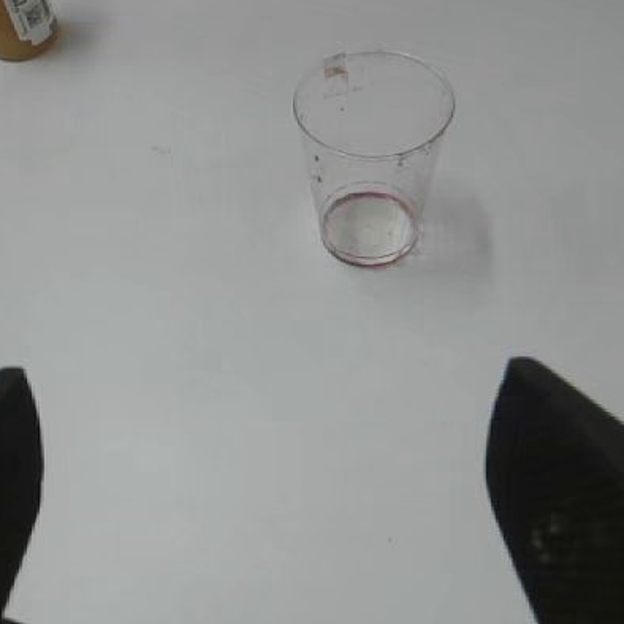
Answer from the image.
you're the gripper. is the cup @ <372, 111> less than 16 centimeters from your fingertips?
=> No.
